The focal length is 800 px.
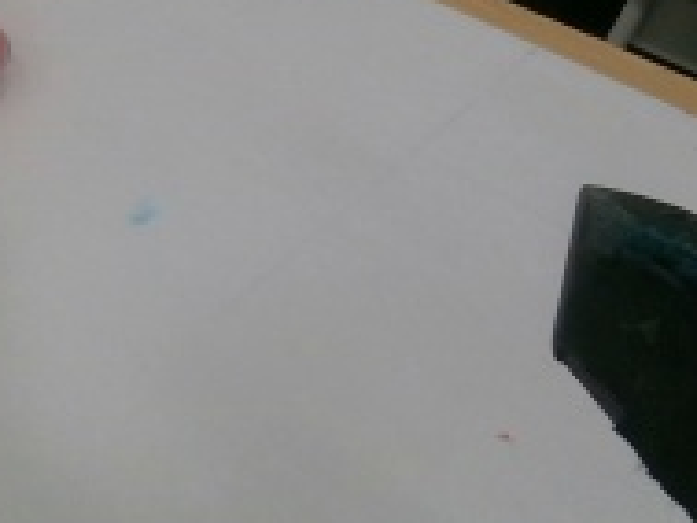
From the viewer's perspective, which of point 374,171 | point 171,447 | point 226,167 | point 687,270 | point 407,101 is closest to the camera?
point 687,270

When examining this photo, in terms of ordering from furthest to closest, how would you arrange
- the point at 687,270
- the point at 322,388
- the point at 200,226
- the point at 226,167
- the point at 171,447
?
the point at 226,167, the point at 200,226, the point at 322,388, the point at 171,447, the point at 687,270

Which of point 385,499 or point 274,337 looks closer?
point 385,499

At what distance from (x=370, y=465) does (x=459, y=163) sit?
0.531 ft

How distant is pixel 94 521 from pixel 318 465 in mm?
60

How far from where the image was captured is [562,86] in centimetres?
42.5

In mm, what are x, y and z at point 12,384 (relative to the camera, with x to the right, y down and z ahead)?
(-88, 33, 201)

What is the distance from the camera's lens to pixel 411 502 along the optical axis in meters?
0.214

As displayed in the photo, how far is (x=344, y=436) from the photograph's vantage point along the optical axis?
8.75 inches

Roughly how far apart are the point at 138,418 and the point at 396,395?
0.246 feet

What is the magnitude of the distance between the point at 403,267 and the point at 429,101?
0.122m

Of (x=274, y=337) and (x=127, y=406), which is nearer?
(x=127, y=406)

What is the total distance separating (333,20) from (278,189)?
0.159 meters

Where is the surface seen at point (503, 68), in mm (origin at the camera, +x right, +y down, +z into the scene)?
(77, -100, 425)

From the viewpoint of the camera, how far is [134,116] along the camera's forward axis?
1.004 feet

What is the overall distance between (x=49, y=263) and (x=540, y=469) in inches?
5.99

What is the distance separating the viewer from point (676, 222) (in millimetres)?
92

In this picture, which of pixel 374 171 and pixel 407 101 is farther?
pixel 407 101

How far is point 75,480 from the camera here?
7.38 inches

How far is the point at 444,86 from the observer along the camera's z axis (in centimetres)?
39.2

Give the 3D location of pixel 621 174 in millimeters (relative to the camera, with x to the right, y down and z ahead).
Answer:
(116, -38, 373)

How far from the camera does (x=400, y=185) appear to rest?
32.0 cm

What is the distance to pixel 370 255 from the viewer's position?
11.12 inches
